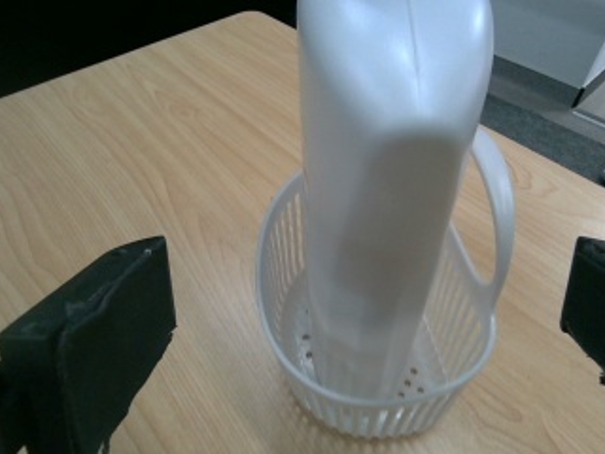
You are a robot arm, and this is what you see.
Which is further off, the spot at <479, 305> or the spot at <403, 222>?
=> The spot at <479, 305>
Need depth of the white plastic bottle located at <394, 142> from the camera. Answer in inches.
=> 3.4 in
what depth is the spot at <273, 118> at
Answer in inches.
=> 16.3 in
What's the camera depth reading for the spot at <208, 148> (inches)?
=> 15.3 in
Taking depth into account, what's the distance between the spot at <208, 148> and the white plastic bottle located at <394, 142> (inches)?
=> 12.8 in
